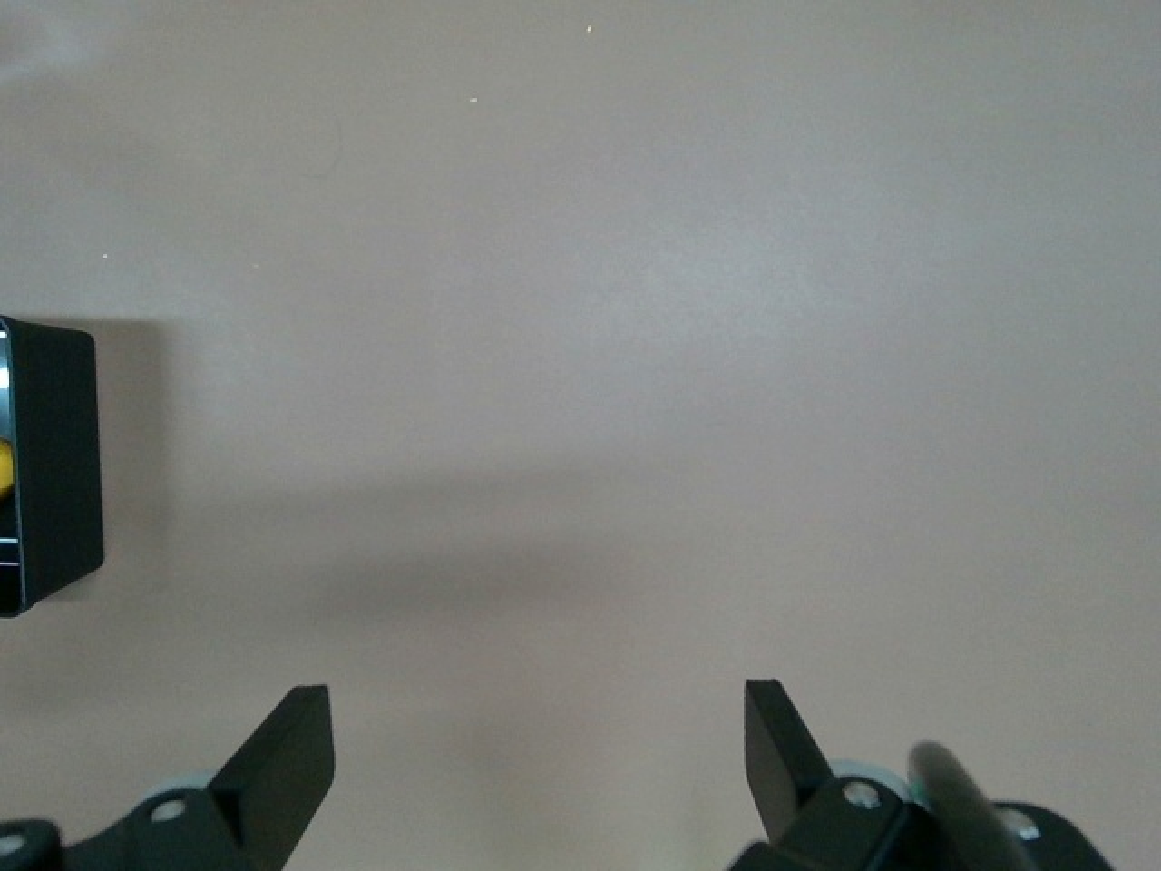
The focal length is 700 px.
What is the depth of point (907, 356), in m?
0.604
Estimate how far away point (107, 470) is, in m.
0.649
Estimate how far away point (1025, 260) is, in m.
0.589
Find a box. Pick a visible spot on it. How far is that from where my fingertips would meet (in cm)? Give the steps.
Where the fingertips would meet: pixel (538, 693), depth ≈ 16.4 cm
Box: pixel (49, 465), depth ≈ 57.4 cm
Ahead = object depth − fingertip depth = 57.4 − 16.4 = 41.0 cm
Right of the fingertips ≈ -43.1 cm
Down from the fingertips ≈ -3.7 cm
Total distance = √(ahead² + right² + down²) = √(41.0² + (-43.1)² + (-3.7)²) = 59.6 cm
